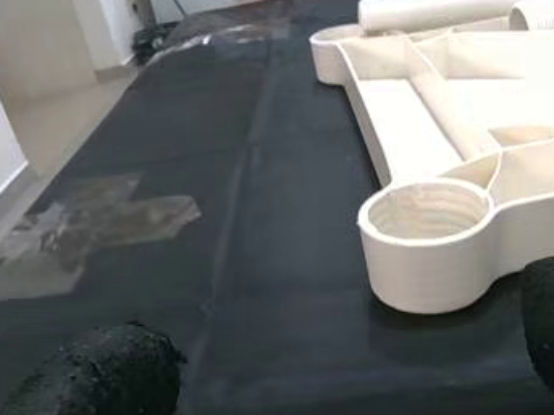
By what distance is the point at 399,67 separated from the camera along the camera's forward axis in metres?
0.530

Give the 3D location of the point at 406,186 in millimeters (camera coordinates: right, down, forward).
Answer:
(56, -9, 284)

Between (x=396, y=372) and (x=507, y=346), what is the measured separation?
0.138ft

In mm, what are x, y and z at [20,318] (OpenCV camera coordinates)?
(-123, 54, 323)

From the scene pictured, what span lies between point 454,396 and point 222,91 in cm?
43.6

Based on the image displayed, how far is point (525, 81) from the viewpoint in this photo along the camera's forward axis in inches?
18.47

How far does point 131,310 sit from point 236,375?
3.15 inches

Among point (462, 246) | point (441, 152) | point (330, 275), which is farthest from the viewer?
point (441, 152)

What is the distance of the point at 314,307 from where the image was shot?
282 millimetres

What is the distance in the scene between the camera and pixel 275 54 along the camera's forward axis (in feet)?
2.274

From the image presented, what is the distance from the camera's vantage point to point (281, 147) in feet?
1.501

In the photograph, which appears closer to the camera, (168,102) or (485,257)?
(485,257)

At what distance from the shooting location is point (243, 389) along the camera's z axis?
243mm

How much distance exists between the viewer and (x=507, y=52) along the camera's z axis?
1.584 feet

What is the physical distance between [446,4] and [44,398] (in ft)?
1.698

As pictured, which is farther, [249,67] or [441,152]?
[249,67]

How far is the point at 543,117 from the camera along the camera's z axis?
402 millimetres

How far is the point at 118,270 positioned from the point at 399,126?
0.669 ft

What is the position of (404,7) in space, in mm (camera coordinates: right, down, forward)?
(103, -159, 538)

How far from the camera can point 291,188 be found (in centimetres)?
39.8

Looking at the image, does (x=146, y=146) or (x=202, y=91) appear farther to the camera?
(x=202, y=91)

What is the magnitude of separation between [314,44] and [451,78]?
0.407 ft

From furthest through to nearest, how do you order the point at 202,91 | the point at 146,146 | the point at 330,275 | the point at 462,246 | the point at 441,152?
the point at 202,91, the point at 146,146, the point at 441,152, the point at 330,275, the point at 462,246
